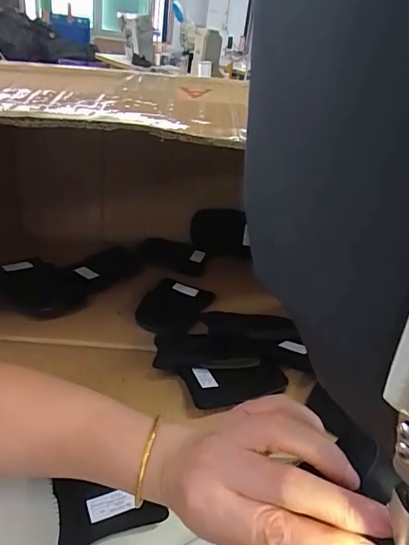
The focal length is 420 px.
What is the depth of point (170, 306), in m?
0.624
